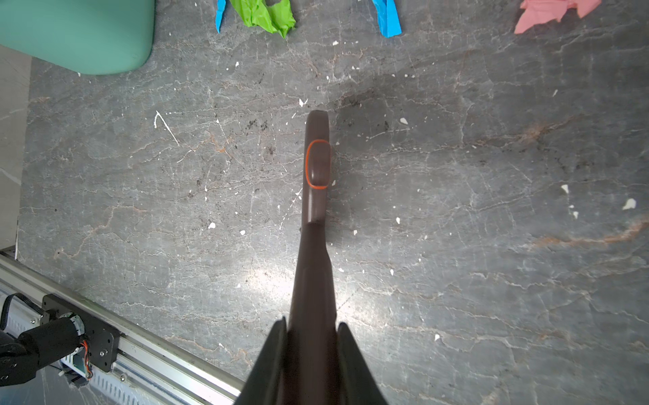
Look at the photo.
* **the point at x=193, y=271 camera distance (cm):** 35
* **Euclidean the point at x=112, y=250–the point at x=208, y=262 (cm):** 20
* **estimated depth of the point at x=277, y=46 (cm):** 30
